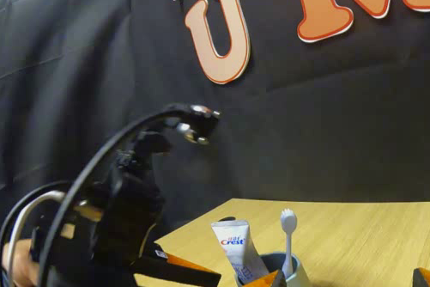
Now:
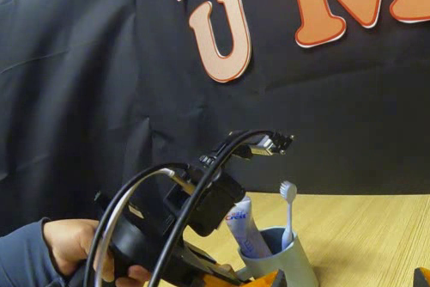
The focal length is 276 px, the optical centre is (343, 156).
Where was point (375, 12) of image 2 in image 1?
[386, 1]
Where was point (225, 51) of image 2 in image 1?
[223, 51]
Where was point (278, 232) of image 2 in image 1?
[280, 258]
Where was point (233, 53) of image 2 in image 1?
[232, 52]
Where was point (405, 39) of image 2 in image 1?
[420, 30]
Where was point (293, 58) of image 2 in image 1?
[296, 55]
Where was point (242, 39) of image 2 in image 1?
[240, 37]
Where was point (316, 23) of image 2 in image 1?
[320, 15]
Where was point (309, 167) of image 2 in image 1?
[315, 174]
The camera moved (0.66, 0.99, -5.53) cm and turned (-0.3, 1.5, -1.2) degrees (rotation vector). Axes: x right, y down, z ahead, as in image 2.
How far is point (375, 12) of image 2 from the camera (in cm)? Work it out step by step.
Same point in image 1: (386, 1)
Lens distortion: too large to triangulate
Estimated depth ≈ 43.2 cm
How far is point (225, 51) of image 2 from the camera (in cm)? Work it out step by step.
Same point in image 1: (223, 51)
Lens distortion: too large to triangulate
Estimated depth ≈ 63.7 cm
